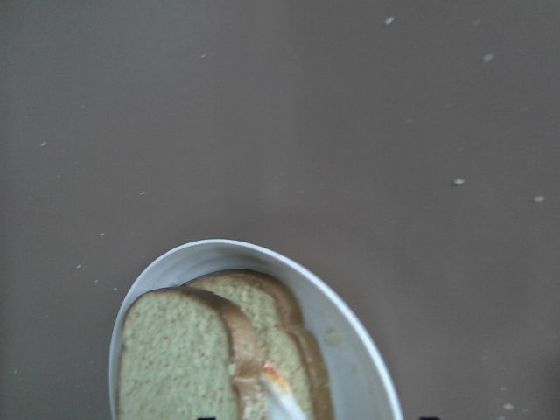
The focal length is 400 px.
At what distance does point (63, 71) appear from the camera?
1.106ft

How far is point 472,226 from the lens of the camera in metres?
0.19

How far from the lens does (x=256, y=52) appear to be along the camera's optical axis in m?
0.24

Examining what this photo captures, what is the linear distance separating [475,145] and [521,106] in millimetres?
24

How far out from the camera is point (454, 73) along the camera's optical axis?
0.619 feet

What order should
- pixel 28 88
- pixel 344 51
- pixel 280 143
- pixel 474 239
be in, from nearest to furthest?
pixel 474 239 < pixel 344 51 < pixel 280 143 < pixel 28 88

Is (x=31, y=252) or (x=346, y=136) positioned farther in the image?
(x=31, y=252)

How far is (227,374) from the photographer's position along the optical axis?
20.1 centimetres

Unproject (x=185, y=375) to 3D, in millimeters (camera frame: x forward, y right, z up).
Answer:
(217, -51, -90)

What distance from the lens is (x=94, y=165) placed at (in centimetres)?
32.2

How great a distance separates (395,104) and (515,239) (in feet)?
0.28

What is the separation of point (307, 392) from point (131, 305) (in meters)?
0.11

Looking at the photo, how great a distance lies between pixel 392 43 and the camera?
20.2 cm

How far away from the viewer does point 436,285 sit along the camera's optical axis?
197mm

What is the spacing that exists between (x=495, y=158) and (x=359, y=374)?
0.13 meters

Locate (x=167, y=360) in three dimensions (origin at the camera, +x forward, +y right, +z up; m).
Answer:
(0.224, -0.063, -0.084)

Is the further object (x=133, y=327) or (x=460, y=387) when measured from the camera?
(x=133, y=327)

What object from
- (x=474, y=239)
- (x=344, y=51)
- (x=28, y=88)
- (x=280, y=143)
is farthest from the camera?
(x=28, y=88)

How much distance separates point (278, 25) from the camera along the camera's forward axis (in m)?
0.23

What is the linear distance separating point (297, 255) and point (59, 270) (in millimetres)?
235

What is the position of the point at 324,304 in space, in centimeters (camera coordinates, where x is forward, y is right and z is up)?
(21.5, 2.3, -5.1)

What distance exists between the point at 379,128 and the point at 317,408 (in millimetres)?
149

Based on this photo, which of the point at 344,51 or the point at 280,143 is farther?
the point at 280,143
